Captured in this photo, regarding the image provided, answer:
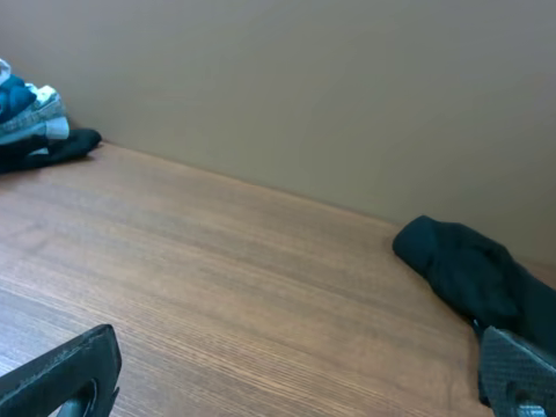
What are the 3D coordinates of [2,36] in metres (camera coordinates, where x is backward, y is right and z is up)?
(-0.721, -0.499, 0.314)

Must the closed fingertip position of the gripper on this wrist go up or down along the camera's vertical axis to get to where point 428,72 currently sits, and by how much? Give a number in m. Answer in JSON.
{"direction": "up", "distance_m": 0.222}

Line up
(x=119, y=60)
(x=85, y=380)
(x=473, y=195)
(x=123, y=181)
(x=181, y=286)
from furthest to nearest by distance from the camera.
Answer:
1. (x=119, y=60)
2. (x=123, y=181)
3. (x=473, y=195)
4. (x=181, y=286)
5. (x=85, y=380)

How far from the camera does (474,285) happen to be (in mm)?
411

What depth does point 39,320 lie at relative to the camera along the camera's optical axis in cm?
33.5

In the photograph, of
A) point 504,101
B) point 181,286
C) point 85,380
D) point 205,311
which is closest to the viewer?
point 85,380

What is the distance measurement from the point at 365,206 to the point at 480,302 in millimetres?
265

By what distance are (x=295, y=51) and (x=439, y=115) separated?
22.8 cm

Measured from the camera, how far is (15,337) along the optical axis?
31.6 cm

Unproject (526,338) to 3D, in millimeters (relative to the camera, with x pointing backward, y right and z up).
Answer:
(-327, 230, -121)

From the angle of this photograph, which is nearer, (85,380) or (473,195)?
(85,380)

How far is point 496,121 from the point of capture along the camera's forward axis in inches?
19.54

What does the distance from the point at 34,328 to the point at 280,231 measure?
299 mm

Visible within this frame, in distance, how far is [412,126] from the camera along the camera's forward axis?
53.8cm

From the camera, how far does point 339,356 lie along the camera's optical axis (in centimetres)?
34.0

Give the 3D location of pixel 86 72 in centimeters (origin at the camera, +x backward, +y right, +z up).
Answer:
(-69.2, -33.9, 24.2)

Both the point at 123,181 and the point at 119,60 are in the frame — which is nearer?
the point at 123,181

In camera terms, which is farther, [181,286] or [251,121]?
[251,121]

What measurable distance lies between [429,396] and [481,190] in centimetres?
34.8

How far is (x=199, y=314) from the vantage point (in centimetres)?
36.5

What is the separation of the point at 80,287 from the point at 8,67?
42.8 centimetres

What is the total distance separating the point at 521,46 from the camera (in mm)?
449

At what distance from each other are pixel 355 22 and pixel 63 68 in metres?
0.531

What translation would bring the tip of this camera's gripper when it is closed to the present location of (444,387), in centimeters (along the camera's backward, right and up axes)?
(-22.7, 14.1, -12.5)

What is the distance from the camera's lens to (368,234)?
1.835 ft

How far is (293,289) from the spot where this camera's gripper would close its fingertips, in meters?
0.330

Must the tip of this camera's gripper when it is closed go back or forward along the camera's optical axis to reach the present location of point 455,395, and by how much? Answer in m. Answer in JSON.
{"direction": "forward", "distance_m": 0.220}
